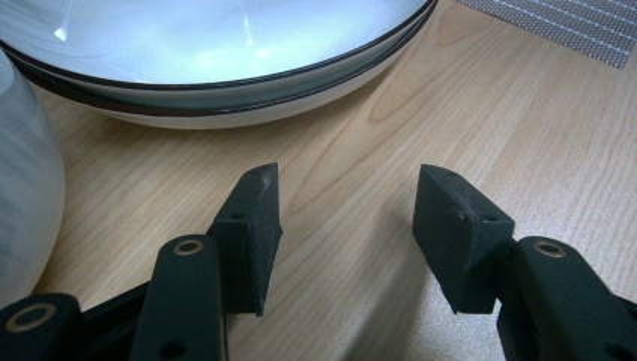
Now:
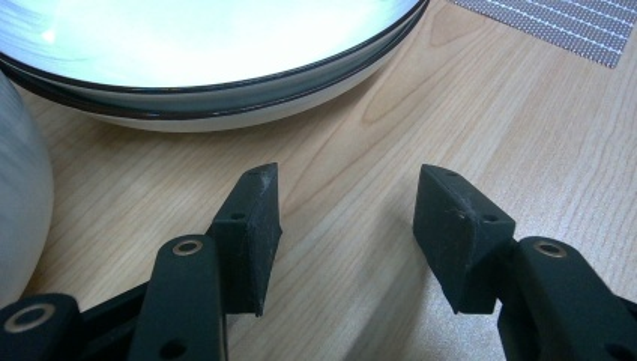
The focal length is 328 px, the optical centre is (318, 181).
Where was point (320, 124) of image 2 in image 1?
[328, 122]
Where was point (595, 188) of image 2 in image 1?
[603, 189]
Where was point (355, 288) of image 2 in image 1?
[362, 285]
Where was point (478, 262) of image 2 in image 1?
on the gripper
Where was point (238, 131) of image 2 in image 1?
[245, 129]
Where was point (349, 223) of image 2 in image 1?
[356, 221]
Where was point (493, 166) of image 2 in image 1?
[500, 165]
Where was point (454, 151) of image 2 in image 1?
[461, 150]
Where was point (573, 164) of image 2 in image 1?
[580, 164]
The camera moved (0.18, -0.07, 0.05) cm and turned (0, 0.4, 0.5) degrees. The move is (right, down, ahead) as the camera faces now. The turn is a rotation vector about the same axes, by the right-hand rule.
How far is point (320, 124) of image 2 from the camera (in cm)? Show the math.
Same point in image 1: (328, 122)
Lens distortion: small
With the camera's turn undone = (328, 122) rotated by (0, -0.4, -0.5) degrees = (325, 122)
Parallax in x = 325 - 320 = 5 px, too small to triangulate
Depth by eye ~ 13.0 cm
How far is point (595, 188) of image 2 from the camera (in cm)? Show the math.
Same point in image 1: (603, 189)
Lens distortion: small
With the camera's turn undone = (603, 189) rotated by (0, -0.4, -0.5) degrees = (599, 186)
Parallax in x = 599 - 595 = 4 px, too small to triangulate
Depth by eye ~ 11.6 cm
